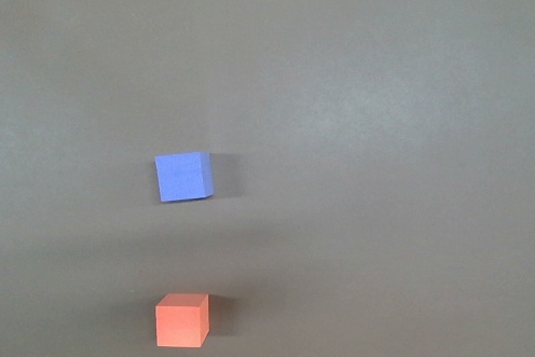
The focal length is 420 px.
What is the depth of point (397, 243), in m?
0.622
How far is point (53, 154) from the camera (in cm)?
60.0
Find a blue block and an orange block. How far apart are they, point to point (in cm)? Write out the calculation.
Blue block: pixel (183, 175), depth ≈ 54.5 cm
Orange block: pixel (181, 313), depth ≈ 58.0 cm
Difference in the image plane ≈ 18.8 cm
Depth difference = 58.0 - 54.5 = 3.5 cm
Straight-line distance = √(difference in the image plane² + depth difference²) = √(18.8² + 3.5²) = 19.1 cm
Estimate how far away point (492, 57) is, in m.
0.575
